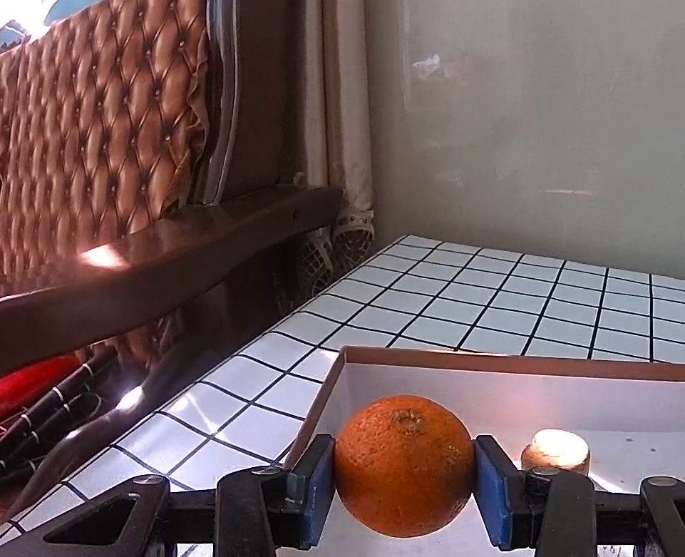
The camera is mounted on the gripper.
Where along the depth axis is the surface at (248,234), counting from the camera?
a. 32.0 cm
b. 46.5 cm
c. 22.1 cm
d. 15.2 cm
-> b
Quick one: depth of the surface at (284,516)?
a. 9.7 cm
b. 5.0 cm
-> a
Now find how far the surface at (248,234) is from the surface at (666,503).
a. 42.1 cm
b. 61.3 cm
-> a
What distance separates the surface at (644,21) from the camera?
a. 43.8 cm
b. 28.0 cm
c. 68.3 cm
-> a
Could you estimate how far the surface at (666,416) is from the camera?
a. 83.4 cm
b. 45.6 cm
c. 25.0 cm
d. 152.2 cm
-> c
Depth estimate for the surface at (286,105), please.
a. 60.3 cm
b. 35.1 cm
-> a
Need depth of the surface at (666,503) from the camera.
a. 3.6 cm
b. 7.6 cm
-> b
